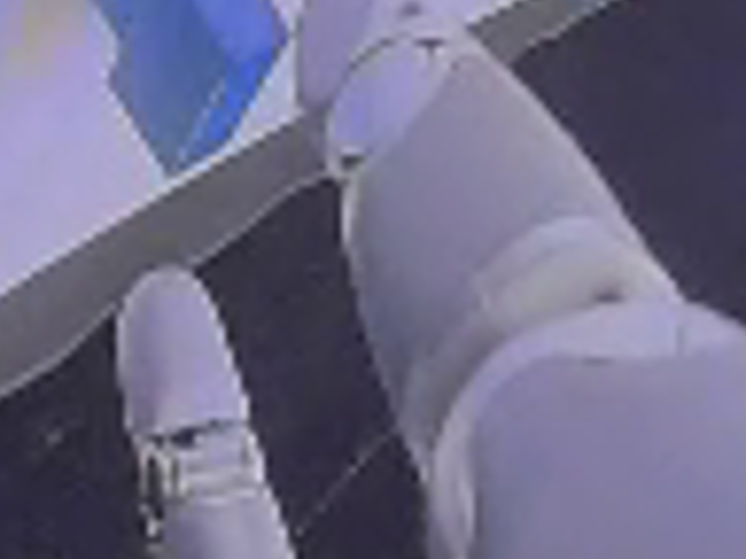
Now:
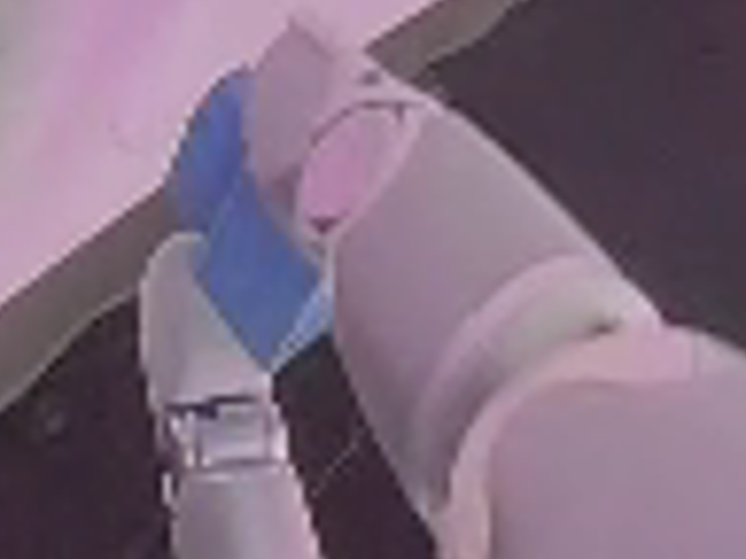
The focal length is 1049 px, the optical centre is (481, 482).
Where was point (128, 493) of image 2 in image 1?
[120, 501]
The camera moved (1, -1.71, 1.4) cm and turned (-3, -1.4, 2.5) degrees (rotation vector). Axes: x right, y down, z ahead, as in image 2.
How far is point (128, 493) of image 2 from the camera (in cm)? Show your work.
In image 1: (120, 501)
Lens distortion: too large to triangulate
Depth by eye ≈ 79.7 cm
